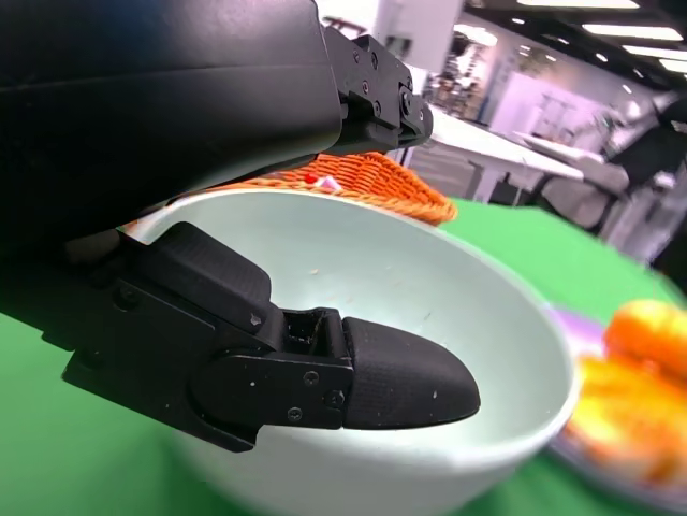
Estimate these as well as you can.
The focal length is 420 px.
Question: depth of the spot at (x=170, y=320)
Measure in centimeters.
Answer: Approx. 7.2 centimetres

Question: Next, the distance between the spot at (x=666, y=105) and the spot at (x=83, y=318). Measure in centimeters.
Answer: Approx. 263.4 centimetres

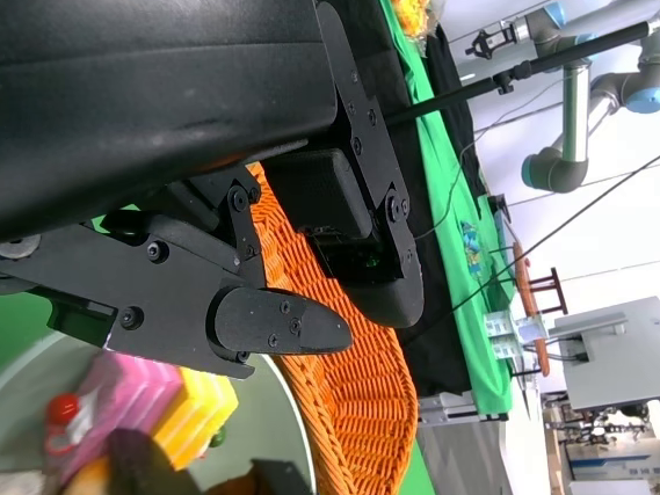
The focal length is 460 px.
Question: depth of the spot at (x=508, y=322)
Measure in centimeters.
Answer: Approx. 95.2 centimetres

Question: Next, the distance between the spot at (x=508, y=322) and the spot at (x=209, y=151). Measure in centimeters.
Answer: Approx. 98.5 centimetres

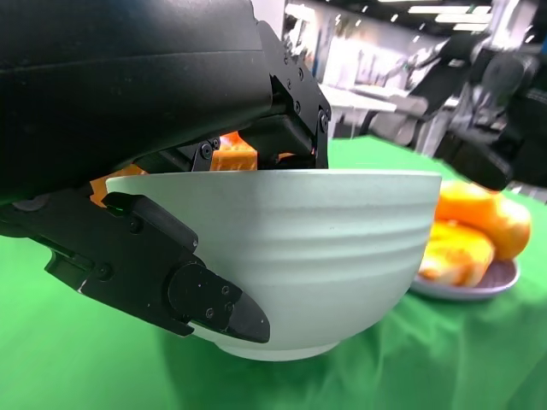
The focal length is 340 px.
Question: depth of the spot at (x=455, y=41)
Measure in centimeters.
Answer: Approx. 215.5 centimetres

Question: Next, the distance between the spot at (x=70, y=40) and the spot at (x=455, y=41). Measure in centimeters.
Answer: Approx. 261.8 centimetres

